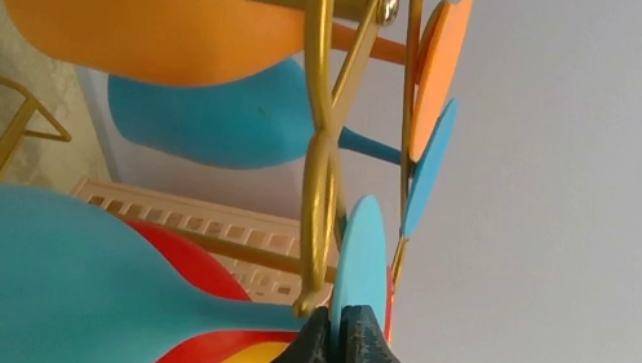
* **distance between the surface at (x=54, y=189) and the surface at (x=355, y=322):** 0.49 m
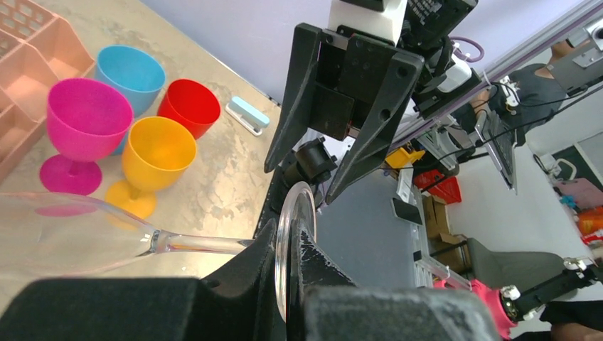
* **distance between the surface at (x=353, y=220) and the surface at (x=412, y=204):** 0.34 m
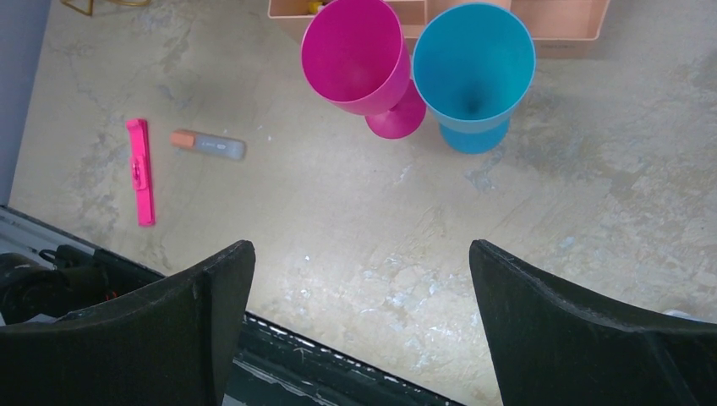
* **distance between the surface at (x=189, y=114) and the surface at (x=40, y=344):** 0.54 m
